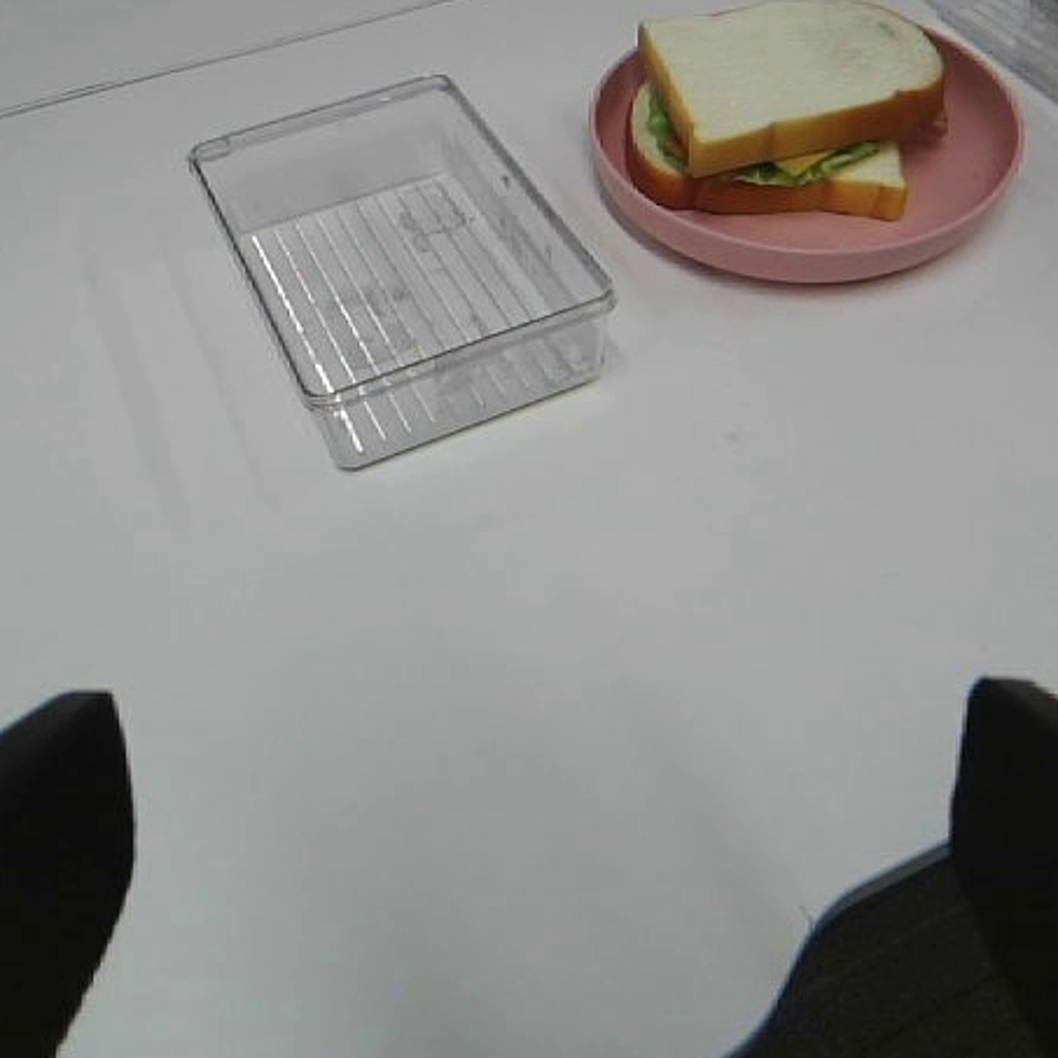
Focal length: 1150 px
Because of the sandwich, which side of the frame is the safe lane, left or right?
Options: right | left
left
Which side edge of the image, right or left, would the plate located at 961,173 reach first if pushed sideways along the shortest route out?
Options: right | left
right
